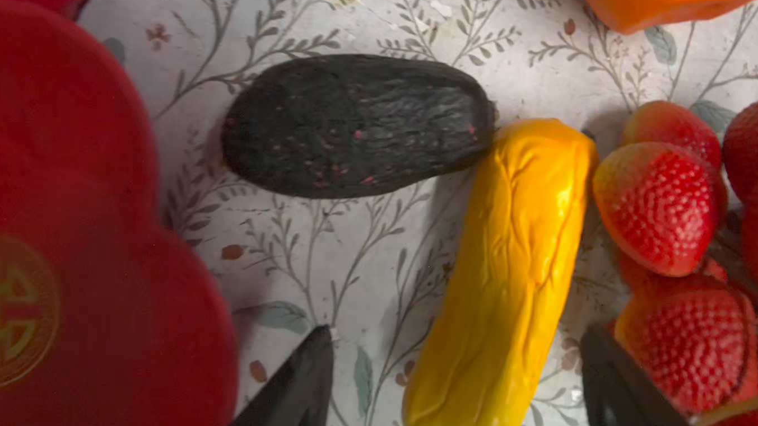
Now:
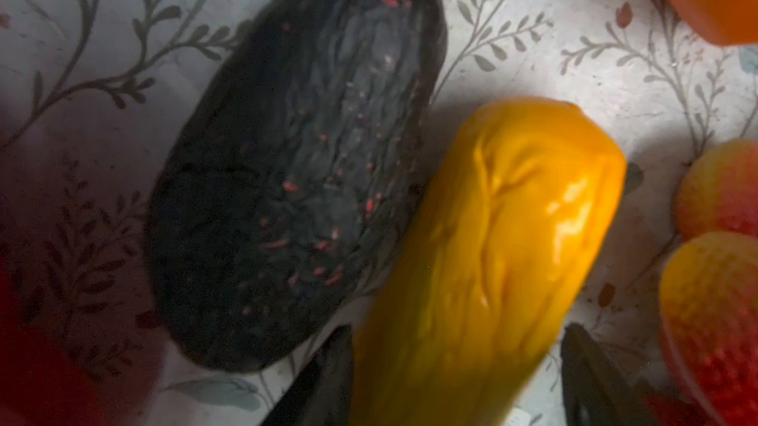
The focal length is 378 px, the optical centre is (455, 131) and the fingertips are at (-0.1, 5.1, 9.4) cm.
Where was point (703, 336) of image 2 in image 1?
[614, 192]
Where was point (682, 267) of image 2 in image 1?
[605, 162]
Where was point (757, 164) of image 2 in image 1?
[663, 111]
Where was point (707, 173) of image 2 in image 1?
[632, 121]
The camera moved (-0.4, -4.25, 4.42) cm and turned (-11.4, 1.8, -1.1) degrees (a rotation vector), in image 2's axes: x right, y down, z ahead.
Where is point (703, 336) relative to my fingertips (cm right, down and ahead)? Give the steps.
Match in image 1: (614, 192)
Lens distortion: small
Corrected for the turn = (614, 192) rotated by (11.4, -1.8, 1.1) degrees = (598, 119)
Shift in y = 119 - 336 = -217 px
Pixels from centre = 119 - 131 = -12 px
Depth = (focal length * move down - pixels from centre * move ahead) / shift = (378 * (-4.25) - (-12) * 4.42) / (-217) = (-1606.5 - (-53.04)) / (-217) = -1553.46 / (-217) = 7.2 cm
Right of the camera: about 4.7 cm
Down from the camera: about 3.7 cm
Offset = (right, down, depth) - fingertips = (4.7, 3.7, 7.2) - (-0.1, 5.1, 9.4) = (4.8, -1.4, -2.2) cm
Between the fingers? no
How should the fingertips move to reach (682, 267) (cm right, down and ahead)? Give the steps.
Match in image 1: (605, 162)
Lens distortion: small
Corrected for the turn = (605, 162) rotated by (11.4, -1.8, 1.1) degrees = (592, 89)
Shift in y = 89 - 267 = -178 px
Pixels from centre = 89 - 131 = -42 px
Depth = (focal length * move down - pixels from centre * move ahead) / shift = (378 * (-4.25) - (-42) * 4.42) / (-178) = (-1606.5 - (-185.64)) / (-178) = -1420.86 / (-178) = 8.0 cm
Right of the camera: about 4.8 cm
Down from the camera: about 2.7 cm
Offset = (right, down, depth) - fingertips = (4.8, 2.7, 8.0) - (-0.1, 5.1, 9.4) = (4.9, -2.4, -1.4) cm
Between the fingers? no
